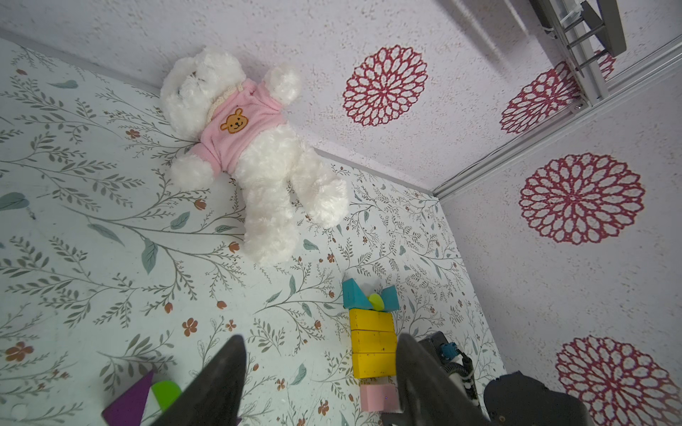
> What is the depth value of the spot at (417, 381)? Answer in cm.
The spot at (417, 381) appears at a camera distance of 7.5 cm.
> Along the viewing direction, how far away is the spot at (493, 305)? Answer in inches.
The estimated depth of the spot at (493, 305) from the camera is 26.6 in.
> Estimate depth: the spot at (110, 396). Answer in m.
Seen from the camera, the spot at (110, 396) lies at a depth of 0.215 m.
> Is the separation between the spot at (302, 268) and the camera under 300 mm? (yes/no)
no
